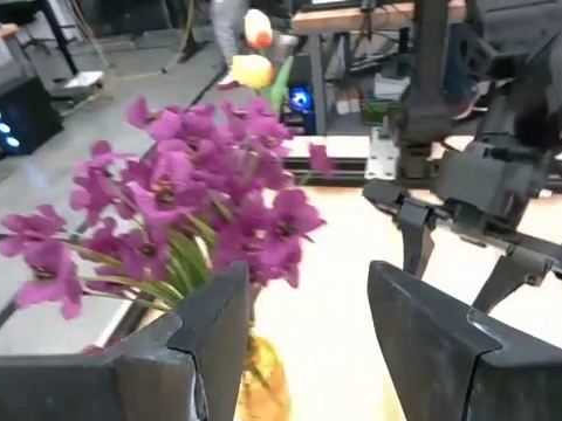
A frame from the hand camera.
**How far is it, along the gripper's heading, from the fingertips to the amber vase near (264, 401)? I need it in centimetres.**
18.9 cm more.

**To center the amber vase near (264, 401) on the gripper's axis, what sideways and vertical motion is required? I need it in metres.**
You'd move 0.021 m left and 0.244 m down.

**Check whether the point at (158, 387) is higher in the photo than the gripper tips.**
No.

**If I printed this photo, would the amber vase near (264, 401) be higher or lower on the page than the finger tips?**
In the photo, the amber vase near (264, 401) appears lower than the finger tips.

